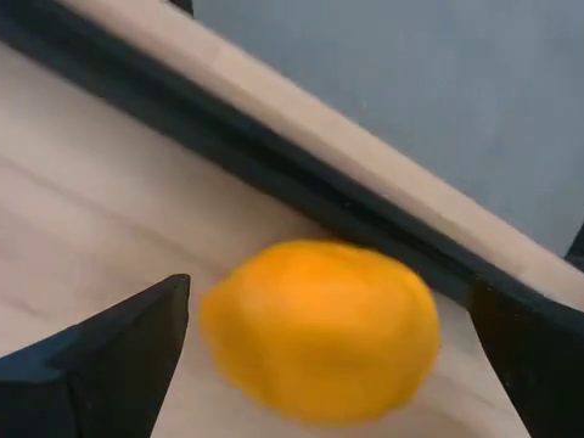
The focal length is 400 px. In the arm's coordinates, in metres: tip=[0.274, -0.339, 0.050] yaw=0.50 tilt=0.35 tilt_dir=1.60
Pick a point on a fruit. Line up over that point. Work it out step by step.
Fruit: at (324, 329)
Where the gripper would land: (328, 283)
Gap right in the picture: about -0.002 m
Gap up in the picture: about -0.012 m
Picture right, in the arm's axes = (cos(yaw), sin(yaw)) = (cos(0.50), sin(0.50)) = (0.878, 0.479)
Picture up, in the arm's axes = (-sin(yaw), cos(yaw)) = (-0.479, 0.878)
Move = gap right * picture right + gap up * picture up = -0.002 * (0.878, 0.479) + (-0.012) * (-0.479, 0.878) = (0.004, -0.011) m
Target = tip + move = (0.274, -0.339) + (0.004, -0.011) = (0.278, -0.350) m
Length of the move = sqrt(0.004^2 + (-0.011)^2) = 0.012 m
Lined up already (within 0.02 m)? 0.012 < 0.02, so yes
